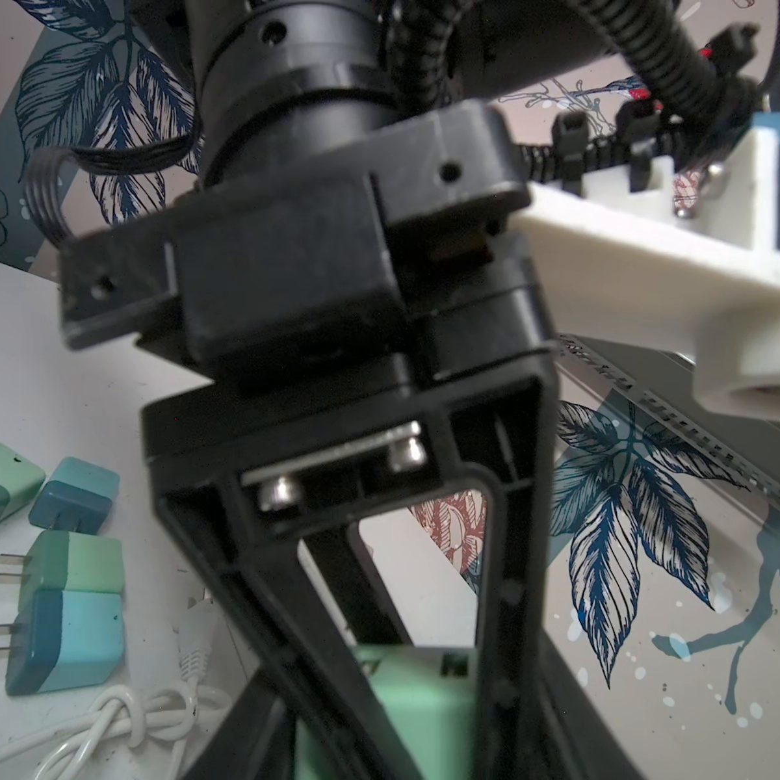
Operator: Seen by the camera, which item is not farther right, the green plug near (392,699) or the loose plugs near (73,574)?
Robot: the loose plugs
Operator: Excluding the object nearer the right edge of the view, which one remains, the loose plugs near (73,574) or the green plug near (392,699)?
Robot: the loose plugs
